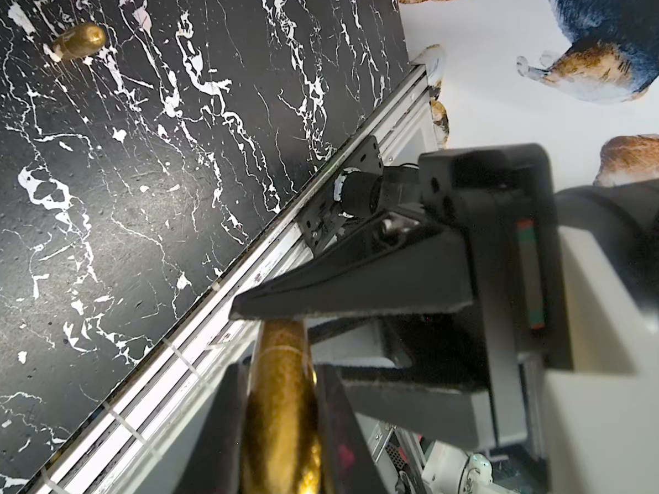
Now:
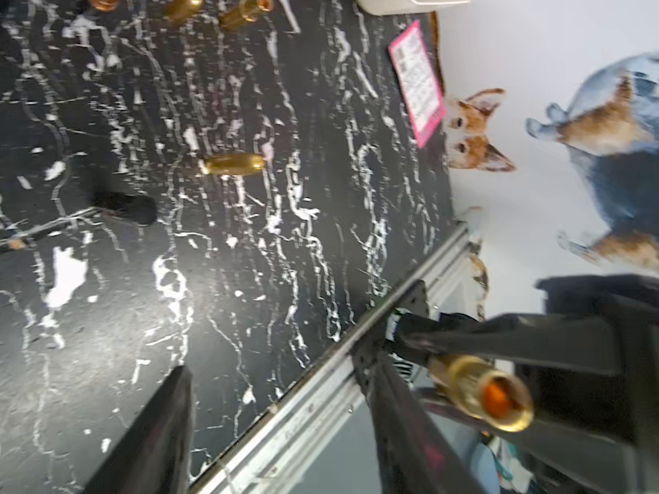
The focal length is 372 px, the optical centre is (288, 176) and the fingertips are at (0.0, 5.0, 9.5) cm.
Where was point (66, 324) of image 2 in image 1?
out of view
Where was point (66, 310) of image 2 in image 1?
out of view
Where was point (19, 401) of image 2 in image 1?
out of view
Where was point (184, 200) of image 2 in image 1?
[36, 98]
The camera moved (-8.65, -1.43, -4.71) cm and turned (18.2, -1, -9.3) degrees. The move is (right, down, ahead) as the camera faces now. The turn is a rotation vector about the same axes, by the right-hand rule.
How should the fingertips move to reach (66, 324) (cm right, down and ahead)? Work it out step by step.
Match in image 1: out of view, so can't triangulate
Depth ≈ 27.4 cm
Right of the camera ≈ -16.4 cm
Down from the camera ≈ 10.3 cm
Offset = (right, down, depth) − fingertips = (-16.4, 10.3, 27.4) − (0.0, 5.0, 9.5) = (-16.4, 5.3, 17.9) cm
Is that point where the fingertips would close? no
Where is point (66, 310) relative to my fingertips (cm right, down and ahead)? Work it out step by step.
Match in image 1: out of view, so can't triangulate
Depth ≈ 27.4 cm
Right of the camera ≈ -16.4 cm
Down from the camera ≈ 9.3 cm
Offset = (right, down, depth) − fingertips = (-16.4, 9.3, 27.4) − (0.0, 5.0, 9.5) = (-16.4, 4.3, 17.9) cm
Is that point where the fingertips would close? no
